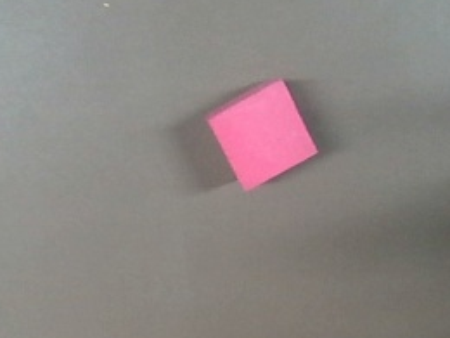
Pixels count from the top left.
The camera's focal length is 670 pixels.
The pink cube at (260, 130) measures 0.057 m across.
